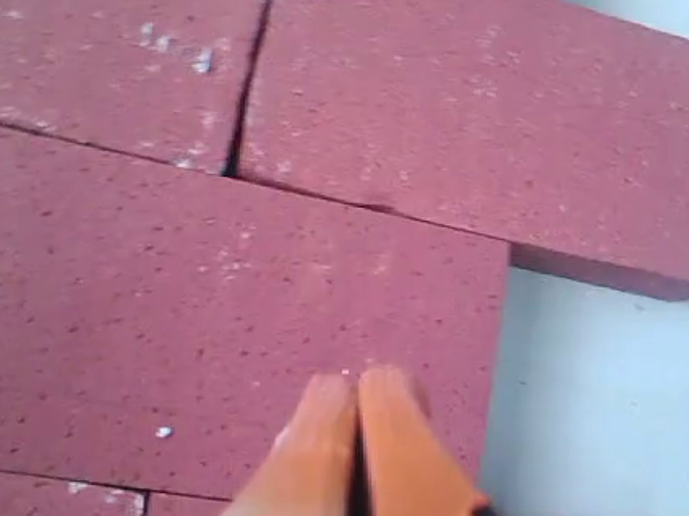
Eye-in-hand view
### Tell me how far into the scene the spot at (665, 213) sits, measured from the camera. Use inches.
Close to 14.2 inches.

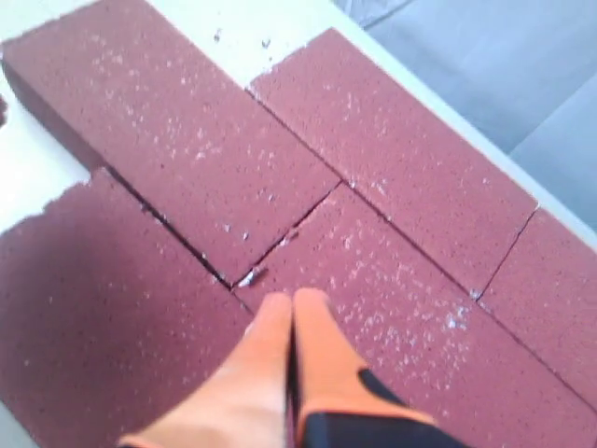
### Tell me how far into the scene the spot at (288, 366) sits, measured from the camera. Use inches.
Close to 3.6 inches.

